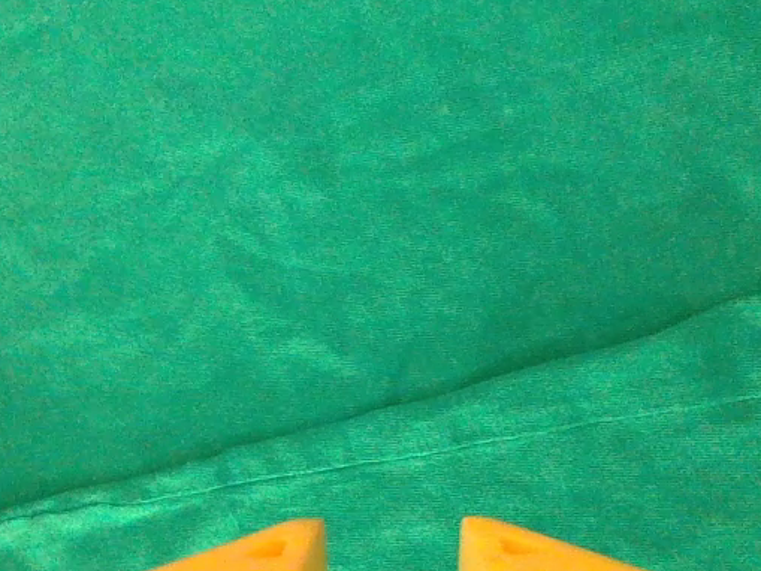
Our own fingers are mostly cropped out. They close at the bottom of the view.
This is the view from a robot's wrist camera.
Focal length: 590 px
Question for the scene: gripper goes 16 cm ahead in its facing direction — is the green cloth at [389, 256] still beyond it?
No.
Please give the horizontal and the vertical move that line up the jaws with the green cloth at [389, 256]. Report lengths in cm.
Left by 0.1 cm, then up by 1.7 cm.
